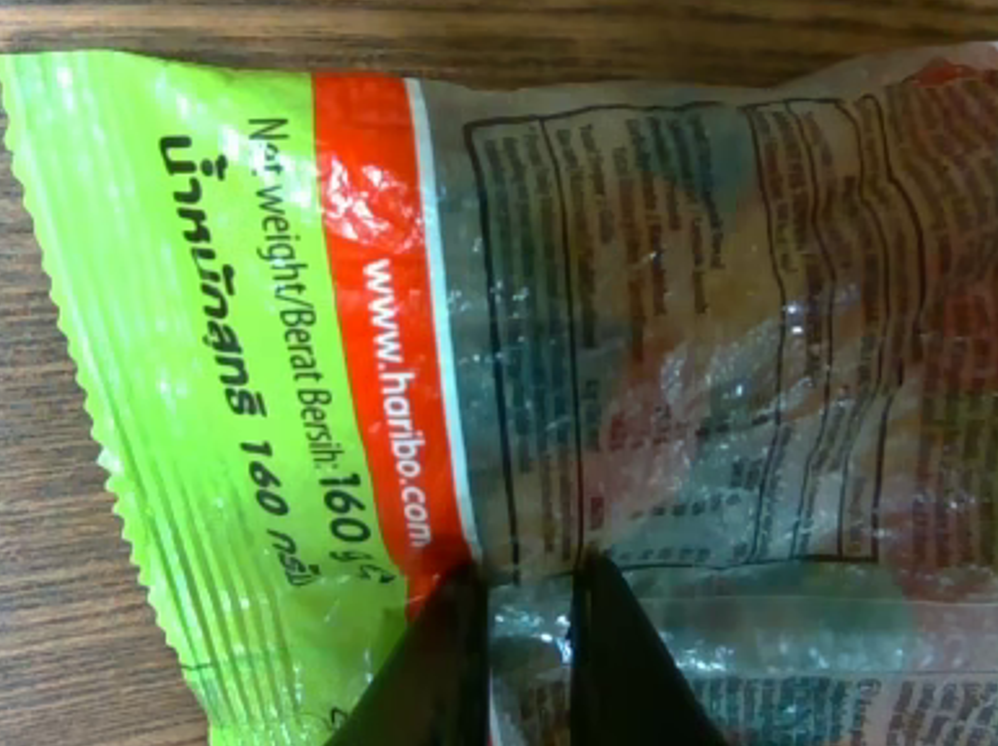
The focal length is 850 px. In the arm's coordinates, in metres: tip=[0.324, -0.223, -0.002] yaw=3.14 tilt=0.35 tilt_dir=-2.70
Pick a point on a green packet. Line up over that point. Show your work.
Green packet: at (872, 340)
Spot straight below the gripper: (522, 605)
Gap right in the image ≈ 0.034 m
Gap up in the image ≈ 0.032 m
Image right, in the arm's axes = (cos(yaw), sin(yaw)) = (cos(3.14), sin(3.14)) = (-1.000, 0.002)
Image up, in the arm's axes = (-sin(yaw), cos(yaw)) = (-0.002, -1.000)
Move = gap right × image right + gap up × image up = 0.034 × (-1.000, 0.002) + 0.032 × (-0.002, -1.000) = (-0.034, -0.032) m
Target = tip + move = (0.324, -0.223) + (-0.034, -0.032) = (0.290, -0.255) m
Length of the move = √((-0.034)² + (-0.032)²) = 0.047 m
Lined up to begin with (within 0.02 m)? 0.047 ≥ 0.02, so no
